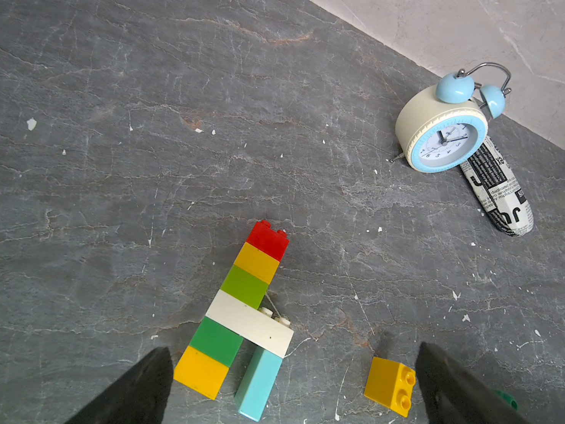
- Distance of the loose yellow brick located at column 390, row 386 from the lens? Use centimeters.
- I'd estimate 20.3 cm.
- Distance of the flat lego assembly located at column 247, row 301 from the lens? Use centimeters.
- I'd estimate 19.1 cm.
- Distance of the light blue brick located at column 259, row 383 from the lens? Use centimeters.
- I'd estimate 17.6 cm.
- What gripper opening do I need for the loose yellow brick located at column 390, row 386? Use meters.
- Best guess: 0.038 m.
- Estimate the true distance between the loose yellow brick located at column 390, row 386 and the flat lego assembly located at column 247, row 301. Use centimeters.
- Looks like 13.0 cm.
